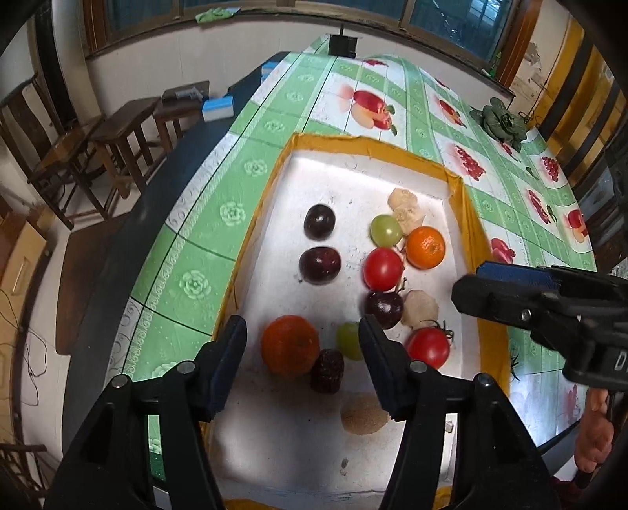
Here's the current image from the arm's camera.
(1) please estimate depth for the dark date @ (x=327, y=371)
Report lengths in mm.
Solution: 132mm
(2) Need to know how much deeper the point at (x=429, y=110) is than the green fruit-print tablecloth @ (x=353, y=102). Report lengths in mm.
Solution: 77mm
(3) Which is further into the scene, the point at (x=395, y=277) or the point at (x=144, y=148)?
Solution: The point at (x=144, y=148)
(4) Estimate the distance that separates the dark date @ (x=327, y=371) and the green fruit-print tablecloth @ (x=353, y=102). Report lengths in mm.
Solution: 326mm
